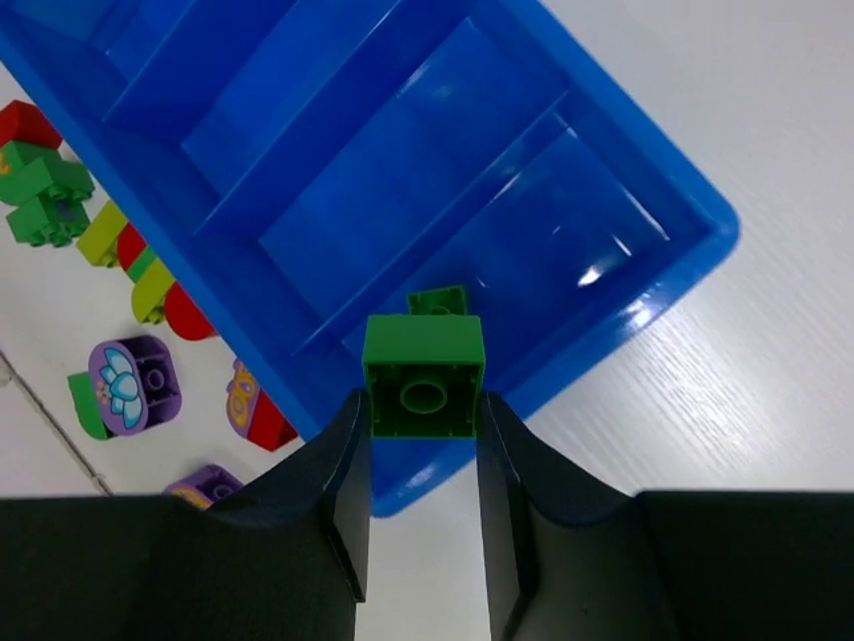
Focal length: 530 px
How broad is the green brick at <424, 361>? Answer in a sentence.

The true width of the green brick at <424, 361> is 3.1 cm.

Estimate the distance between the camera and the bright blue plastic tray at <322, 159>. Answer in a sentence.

The range from the camera to the bright blue plastic tray at <322, 159> is 30.0 cm.

